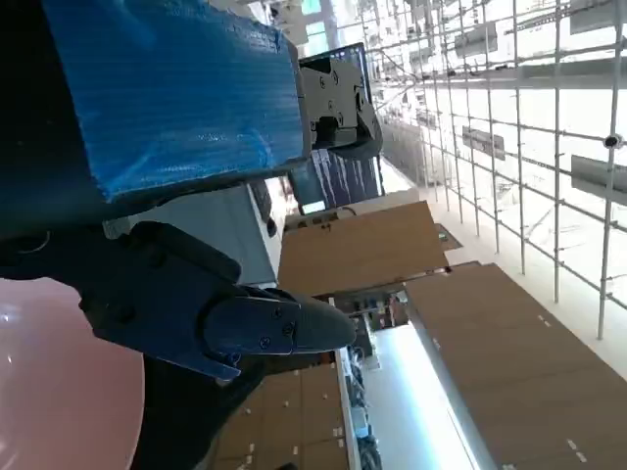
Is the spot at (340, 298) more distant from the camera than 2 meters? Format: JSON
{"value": true}
